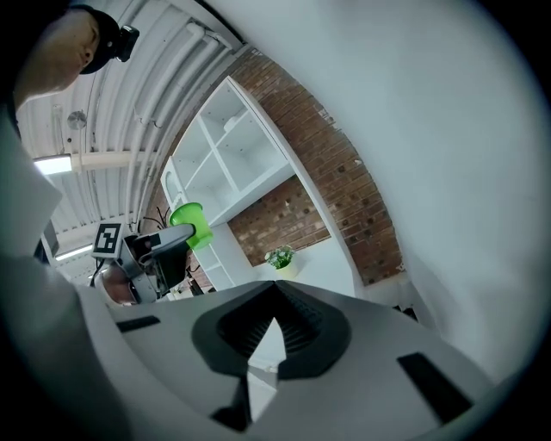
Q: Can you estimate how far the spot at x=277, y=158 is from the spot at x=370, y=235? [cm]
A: 75.1 cm
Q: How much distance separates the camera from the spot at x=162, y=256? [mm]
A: 188 mm
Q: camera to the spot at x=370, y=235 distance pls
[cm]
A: 70.8 cm
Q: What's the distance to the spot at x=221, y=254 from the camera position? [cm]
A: 84.4 cm
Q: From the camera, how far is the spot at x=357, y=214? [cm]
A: 71.5 cm
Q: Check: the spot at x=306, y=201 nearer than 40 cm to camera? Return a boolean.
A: False
